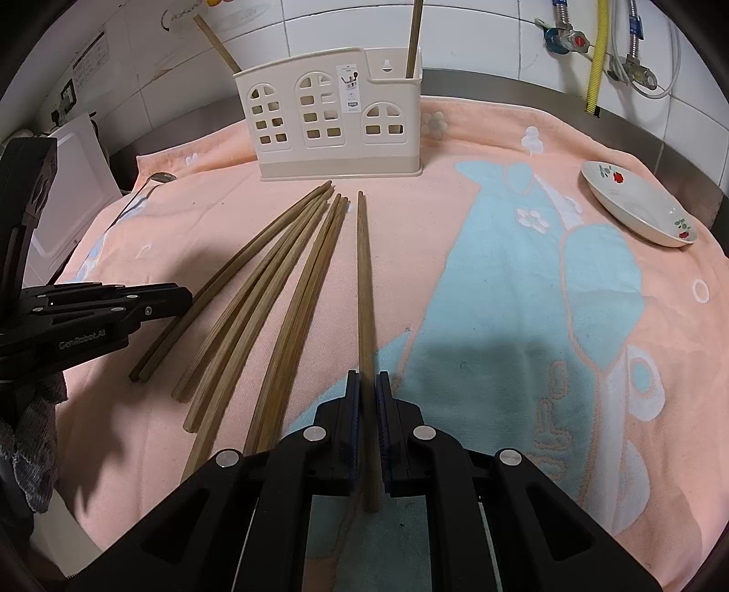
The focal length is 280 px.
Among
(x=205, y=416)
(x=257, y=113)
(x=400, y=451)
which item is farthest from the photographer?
(x=257, y=113)

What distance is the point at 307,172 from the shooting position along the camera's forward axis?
282 millimetres

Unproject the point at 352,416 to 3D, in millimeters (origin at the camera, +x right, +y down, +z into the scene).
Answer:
(-4, 36, 90)

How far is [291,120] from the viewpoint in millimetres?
236

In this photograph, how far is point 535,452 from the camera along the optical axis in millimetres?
97

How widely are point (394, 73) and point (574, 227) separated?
243mm

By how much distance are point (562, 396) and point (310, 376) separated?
5.08 inches

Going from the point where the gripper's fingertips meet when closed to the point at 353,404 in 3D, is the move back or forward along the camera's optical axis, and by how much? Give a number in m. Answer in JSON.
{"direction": "back", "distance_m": 0.032}

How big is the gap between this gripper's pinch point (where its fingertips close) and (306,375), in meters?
0.031

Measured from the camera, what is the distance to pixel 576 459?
0.292 feet

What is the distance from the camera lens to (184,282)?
193mm

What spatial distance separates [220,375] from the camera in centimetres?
13.9

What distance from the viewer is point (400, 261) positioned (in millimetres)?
184

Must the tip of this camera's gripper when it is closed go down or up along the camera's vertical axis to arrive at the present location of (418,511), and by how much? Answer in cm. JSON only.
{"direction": "down", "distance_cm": 4.5}

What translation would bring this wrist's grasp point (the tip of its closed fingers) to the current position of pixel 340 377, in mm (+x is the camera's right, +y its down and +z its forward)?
(-13, -3, 4)

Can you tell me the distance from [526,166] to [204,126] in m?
0.503

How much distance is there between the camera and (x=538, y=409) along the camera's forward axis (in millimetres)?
109

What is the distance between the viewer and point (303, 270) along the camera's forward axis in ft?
0.599

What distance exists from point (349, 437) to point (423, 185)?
249 mm

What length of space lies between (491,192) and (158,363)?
318mm

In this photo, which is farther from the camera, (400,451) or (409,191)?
(409,191)

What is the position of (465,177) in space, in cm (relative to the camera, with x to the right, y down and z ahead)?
(11.1, -14.3, 26.7)

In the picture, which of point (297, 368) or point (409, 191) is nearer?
point (297, 368)

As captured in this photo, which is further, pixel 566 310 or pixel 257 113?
pixel 257 113

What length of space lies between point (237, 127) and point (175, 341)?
0.366 meters

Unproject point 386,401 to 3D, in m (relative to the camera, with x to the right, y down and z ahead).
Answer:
(0.008, 0.034, 0.099)

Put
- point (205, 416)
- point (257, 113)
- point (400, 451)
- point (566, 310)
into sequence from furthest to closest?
point (257, 113), point (566, 310), point (205, 416), point (400, 451)
